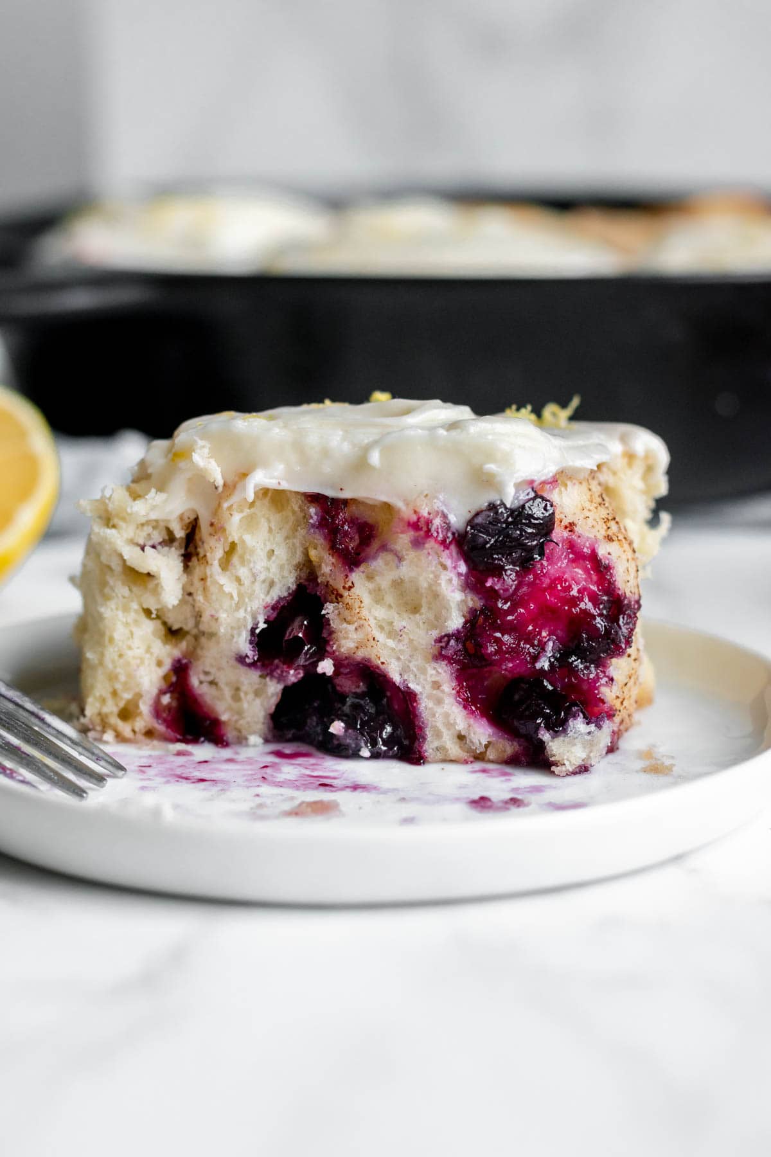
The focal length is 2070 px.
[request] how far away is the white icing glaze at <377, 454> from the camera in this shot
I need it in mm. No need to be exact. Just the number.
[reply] 259
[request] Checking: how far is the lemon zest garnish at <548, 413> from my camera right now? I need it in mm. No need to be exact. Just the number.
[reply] 287
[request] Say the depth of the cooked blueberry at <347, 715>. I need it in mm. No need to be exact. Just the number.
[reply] 268
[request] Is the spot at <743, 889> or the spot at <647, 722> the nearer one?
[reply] spot at <743, 889>
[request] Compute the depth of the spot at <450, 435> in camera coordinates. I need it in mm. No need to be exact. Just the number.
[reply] 259
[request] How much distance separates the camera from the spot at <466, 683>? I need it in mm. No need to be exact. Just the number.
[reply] 269
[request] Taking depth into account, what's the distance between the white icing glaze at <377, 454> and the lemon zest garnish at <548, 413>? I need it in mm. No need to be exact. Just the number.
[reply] 37
